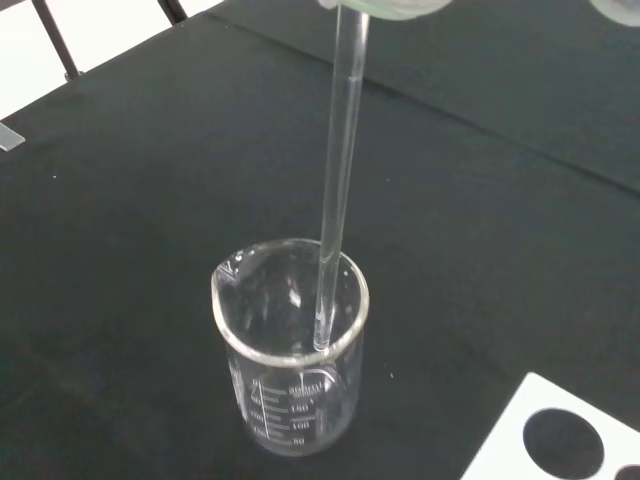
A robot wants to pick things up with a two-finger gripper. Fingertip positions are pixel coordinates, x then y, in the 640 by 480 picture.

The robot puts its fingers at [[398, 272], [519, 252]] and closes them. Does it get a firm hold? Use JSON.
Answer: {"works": false, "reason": "misses"}

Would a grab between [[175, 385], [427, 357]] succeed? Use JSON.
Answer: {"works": false, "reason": "misses"}

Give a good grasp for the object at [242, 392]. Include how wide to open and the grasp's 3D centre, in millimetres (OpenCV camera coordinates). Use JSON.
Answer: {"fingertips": [[186, 310], [399, 253]], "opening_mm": 88, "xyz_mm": [-10, 16, 240]}

